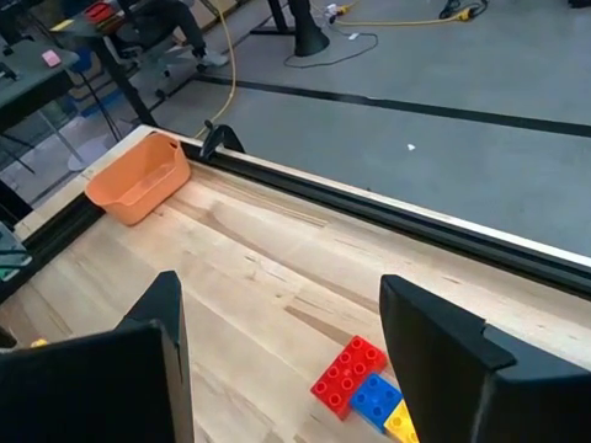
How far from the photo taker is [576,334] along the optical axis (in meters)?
0.32

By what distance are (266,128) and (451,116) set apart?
1.04m

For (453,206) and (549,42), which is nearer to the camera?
(453,206)

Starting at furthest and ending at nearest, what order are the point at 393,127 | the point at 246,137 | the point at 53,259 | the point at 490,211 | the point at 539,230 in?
the point at 246,137 > the point at 393,127 > the point at 490,211 > the point at 539,230 > the point at 53,259

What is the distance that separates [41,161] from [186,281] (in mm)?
3257

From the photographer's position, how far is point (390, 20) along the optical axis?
289.8 centimetres

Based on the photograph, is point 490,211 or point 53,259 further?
point 490,211

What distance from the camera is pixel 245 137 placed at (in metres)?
2.41

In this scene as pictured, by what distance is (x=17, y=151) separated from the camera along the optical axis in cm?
326.5

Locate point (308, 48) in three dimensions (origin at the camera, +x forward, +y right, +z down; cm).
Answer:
(287.8, 9.2, -124.6)

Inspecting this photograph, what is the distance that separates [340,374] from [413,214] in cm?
19.2

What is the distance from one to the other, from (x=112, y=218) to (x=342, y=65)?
234.3 cm

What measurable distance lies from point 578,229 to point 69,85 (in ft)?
5.12

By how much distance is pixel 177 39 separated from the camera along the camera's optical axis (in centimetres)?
348.8

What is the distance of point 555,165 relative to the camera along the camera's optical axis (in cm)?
154.7

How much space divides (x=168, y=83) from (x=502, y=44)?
2.54m

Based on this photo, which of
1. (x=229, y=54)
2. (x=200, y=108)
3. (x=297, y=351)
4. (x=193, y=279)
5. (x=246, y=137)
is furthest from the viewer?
(x=229, y=54)

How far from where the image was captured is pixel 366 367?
0.34 m

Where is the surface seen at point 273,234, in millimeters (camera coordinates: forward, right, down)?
(505, -27, 16)

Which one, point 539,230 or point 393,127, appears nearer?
point 539,230

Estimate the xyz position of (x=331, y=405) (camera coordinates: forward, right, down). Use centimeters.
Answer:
(32.3, 2.9, 15.0)

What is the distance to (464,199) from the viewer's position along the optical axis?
61.79 inches

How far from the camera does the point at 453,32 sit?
2508mm
